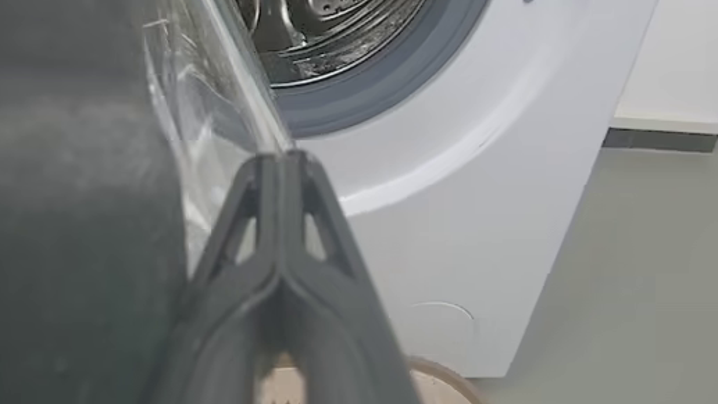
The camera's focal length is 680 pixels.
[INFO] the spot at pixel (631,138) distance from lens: 54 in
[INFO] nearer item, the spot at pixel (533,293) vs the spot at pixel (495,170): the spot at pixel (495,170)
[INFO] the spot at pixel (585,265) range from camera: 42 in
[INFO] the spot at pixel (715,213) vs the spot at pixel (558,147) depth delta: 24 in
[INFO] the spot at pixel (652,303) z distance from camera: 40 in
